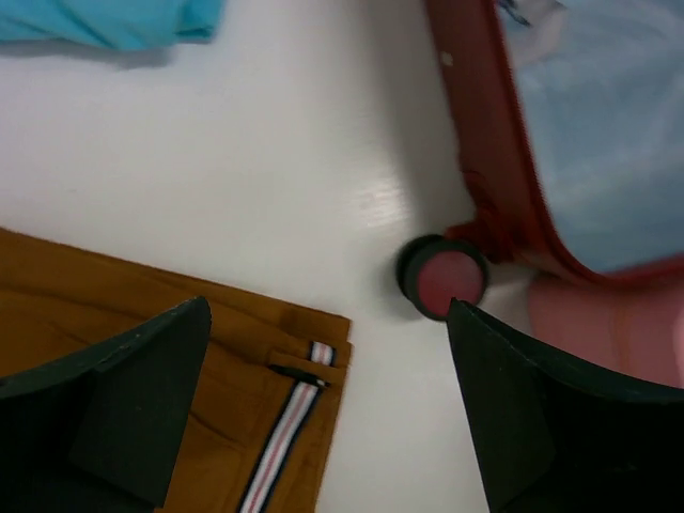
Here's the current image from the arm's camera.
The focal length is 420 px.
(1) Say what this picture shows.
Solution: Two dark gripper fingers reach over a white surface with folded brown fabric, a piece of turquoise cloth, and a red-framed container with a wheel-like part holding light blue material.
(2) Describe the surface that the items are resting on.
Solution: The items are on a plain, smooth white surface.
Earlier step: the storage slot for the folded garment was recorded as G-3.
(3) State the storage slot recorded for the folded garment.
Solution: Slot G-3
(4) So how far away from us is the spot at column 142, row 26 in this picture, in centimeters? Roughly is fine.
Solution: It's roughly 24 centimeters from the lens.
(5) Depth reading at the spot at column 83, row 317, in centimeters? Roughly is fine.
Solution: The camera is 27 centimeters from the spot at column 83, row 317.
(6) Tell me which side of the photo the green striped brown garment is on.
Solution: Left, but its stripes are not green.
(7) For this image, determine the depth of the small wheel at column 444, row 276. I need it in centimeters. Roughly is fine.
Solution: The small wheel at column 444, row 276 sits about 27 centimeters away.
